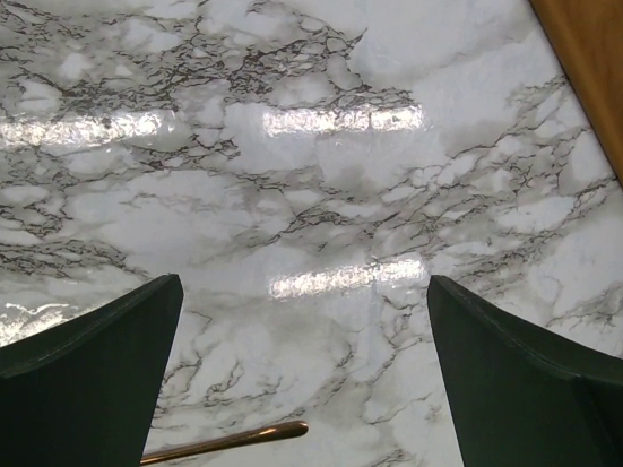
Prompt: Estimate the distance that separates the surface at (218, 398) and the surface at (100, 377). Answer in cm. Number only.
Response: 20.6

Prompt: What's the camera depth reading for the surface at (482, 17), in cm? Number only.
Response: 29.5

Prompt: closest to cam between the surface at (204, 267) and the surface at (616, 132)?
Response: surface at (204, 267)

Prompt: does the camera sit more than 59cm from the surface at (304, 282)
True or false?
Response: False

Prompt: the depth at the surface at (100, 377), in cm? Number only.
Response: 9.8

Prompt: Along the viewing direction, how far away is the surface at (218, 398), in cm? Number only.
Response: 28.8

